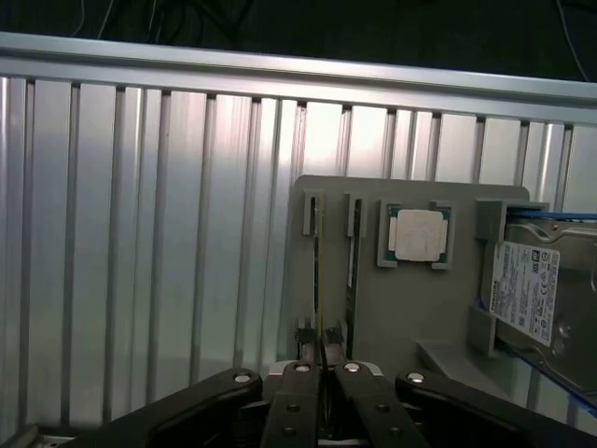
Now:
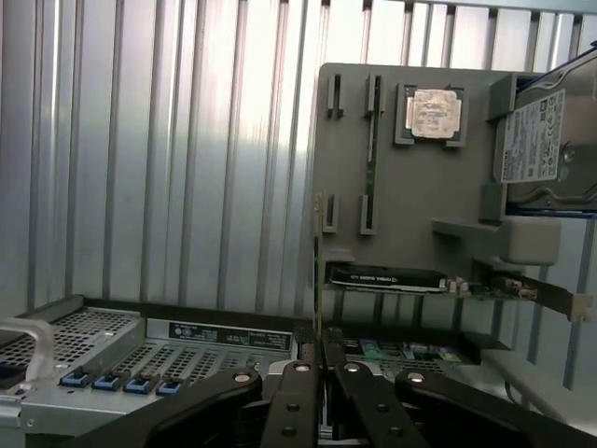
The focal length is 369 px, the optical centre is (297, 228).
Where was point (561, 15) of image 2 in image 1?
[551, 124]
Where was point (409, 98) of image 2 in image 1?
[392, 218]
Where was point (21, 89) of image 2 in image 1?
out of view
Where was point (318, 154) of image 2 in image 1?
[294, 274]
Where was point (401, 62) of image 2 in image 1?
[384, 172]
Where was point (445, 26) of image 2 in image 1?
[430, 131]
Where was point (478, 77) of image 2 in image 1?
[466, 192]
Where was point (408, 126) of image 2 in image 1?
[391, 248]
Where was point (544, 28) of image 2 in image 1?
[534, 136]
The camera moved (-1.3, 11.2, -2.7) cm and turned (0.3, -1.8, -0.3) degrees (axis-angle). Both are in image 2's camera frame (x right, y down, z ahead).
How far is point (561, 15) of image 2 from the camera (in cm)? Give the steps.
Match in image 1: (551, 124)
Lens distortion: small
Corrected for the turn = (551, 124) rotated by (-0.3, 1.8, 0.3) degrees = (569, 125)
Shift in y = 125 − 15 = 110 px
Pixels from centre = 125 − 228 = -103 px
Depth = (focal length × move down − pixels from centre × move ahead) / shift = (369 × 11.2 − (-103) × (-2.7)) / 110 = (4132.8 − 278.1) / 110 = 3854.7 / 110 = 35.0 cm
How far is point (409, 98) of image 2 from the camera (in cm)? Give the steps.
Match in image 1: (392, 218)
Lens distortion: small
Corrected for the turn = (392, 218) rotated by (-0.3, 1.8, 0.3) degrees = (404, 220)
Shift in y = 220 − 98 = 122 px
Pixels from centre = 220 − 228 = -8 px
Depth = (focal length × move down − pixels from centre × move ahead) / shift = (369 × 11.2 − (-8) × (-2.7)) / 122 = (4132.8 − 21.6) / 122 = 4111.2 / 122 = 33.7 cm
